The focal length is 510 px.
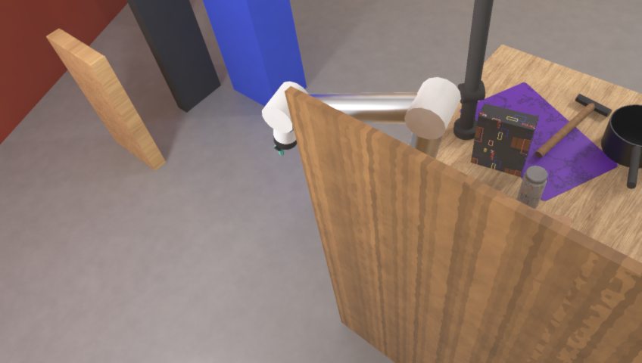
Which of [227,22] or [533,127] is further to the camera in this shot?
[227,22]

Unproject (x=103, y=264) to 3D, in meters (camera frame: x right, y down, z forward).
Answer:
(-0.991, 0.377, 2.312)

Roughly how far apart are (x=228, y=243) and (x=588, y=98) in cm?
154.1

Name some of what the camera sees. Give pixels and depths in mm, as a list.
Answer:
- jar (532, 186): 1358 mm
- box (503, 139): 1433 mm
- hammer (574, 122): 1584 mm

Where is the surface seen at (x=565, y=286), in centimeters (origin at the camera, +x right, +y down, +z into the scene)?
(40.9, 17.6, 84.8)

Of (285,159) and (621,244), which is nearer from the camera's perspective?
(621,244)

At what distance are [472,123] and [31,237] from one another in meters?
2.120

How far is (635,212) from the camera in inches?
55.09

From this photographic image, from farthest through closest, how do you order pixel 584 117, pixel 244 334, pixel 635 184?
1. pixel 244 334
2. pixel 584 117
3. pixel 635 184

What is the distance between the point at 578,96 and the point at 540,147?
26.4 centimetres

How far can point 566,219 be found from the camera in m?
1.347

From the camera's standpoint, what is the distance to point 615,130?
1571 millimetres

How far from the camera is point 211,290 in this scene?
2.159m

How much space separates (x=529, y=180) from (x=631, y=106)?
0.456 meters

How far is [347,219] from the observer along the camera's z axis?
1271mm

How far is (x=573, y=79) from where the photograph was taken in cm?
173.6

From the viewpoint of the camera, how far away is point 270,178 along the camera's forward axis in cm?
249.3

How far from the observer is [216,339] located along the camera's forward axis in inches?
79.68
